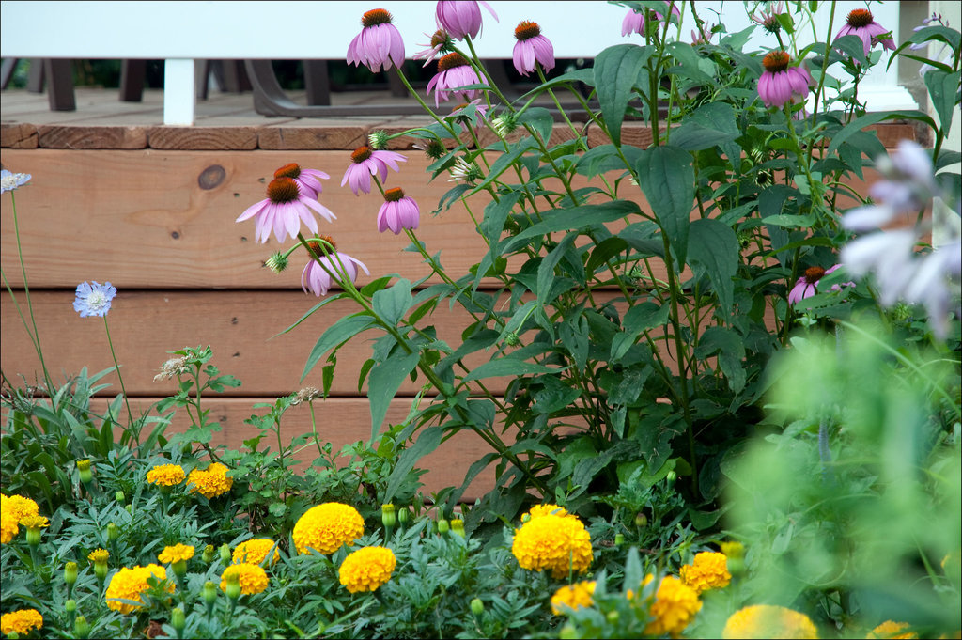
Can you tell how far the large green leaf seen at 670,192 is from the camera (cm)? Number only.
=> 116.5
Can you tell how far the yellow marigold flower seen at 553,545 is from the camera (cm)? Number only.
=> 113.5
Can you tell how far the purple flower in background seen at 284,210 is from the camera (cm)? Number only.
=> 131.8
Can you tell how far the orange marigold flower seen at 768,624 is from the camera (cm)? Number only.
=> 96.1
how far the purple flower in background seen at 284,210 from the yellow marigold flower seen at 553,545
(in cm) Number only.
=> 45.3
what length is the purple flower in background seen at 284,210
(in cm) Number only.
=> 9.6
